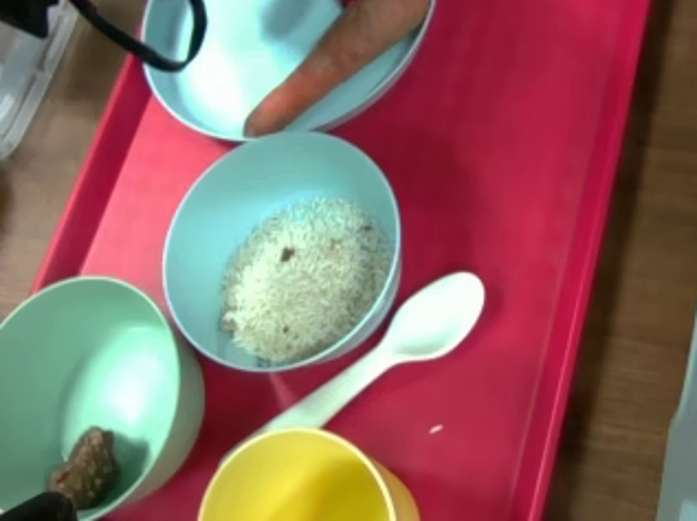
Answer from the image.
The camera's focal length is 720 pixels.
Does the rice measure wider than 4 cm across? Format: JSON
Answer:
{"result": true}
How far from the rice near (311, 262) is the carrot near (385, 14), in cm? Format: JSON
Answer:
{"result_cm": 13.9}
